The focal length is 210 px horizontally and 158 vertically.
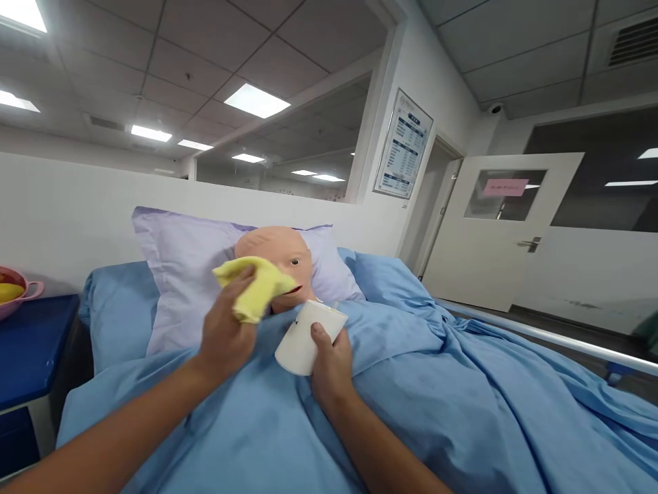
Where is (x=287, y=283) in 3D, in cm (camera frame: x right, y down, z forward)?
(-5.2, 6.1, 26.0)

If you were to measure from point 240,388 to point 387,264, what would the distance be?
25.05 inches

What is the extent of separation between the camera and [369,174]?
1.466 meters

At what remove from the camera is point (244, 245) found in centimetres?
38.5

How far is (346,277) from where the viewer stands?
0.657 m

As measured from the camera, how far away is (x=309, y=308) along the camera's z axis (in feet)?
1.064

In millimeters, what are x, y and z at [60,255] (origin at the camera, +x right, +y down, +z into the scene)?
(-786, 34, 472)

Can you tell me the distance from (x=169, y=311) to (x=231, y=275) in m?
0.206

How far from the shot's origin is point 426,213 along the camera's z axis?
2.903 m

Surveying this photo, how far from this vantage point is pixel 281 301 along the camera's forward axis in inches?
15.68

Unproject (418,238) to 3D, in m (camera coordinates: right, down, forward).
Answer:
(1.133, -0.141, 3.119)

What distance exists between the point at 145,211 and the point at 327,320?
0.451 meters

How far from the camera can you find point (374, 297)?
2.297 ft

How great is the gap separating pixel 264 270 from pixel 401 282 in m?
0.583

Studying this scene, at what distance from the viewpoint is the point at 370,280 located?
29.44 inches

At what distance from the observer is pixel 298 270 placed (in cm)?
39.6
